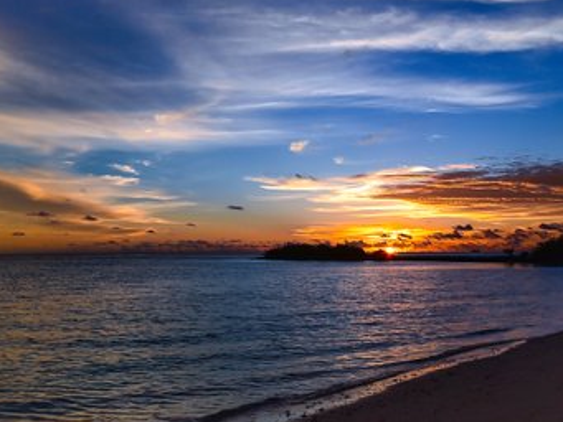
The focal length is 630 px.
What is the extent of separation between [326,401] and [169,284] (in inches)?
2289

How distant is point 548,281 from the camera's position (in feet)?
233

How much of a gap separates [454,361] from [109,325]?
730 inches

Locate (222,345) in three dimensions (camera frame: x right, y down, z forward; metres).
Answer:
(-2.01, 4.70, 22.79)

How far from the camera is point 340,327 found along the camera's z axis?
2831cm

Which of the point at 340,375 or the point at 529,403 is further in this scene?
the point at 340,375

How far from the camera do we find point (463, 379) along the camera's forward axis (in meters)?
13.9

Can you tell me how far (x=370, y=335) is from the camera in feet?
82.4

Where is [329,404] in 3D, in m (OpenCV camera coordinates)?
(1.01, 3.88, 12.91)

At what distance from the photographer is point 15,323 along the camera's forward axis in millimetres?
32137

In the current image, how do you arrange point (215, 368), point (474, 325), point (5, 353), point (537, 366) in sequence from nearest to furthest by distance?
point (537, 366) < point (215, 368) < point (5, 353) < point (474, 325)

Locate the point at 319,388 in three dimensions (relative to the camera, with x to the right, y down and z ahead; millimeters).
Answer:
(940, 4108, 14924)

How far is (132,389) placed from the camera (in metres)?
15.7

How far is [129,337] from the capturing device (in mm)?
26191

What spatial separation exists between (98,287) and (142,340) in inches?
1686

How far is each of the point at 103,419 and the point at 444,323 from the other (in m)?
19.0

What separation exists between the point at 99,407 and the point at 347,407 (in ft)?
17.6

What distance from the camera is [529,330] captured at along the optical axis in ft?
79.2

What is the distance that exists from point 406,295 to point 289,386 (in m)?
35.4

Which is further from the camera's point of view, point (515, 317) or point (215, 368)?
point (515, 317)

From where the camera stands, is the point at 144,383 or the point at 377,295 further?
the point at 377,295

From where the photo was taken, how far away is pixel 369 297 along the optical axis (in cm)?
4897

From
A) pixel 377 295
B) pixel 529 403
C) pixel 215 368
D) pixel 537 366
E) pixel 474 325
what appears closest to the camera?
pixel 529 403
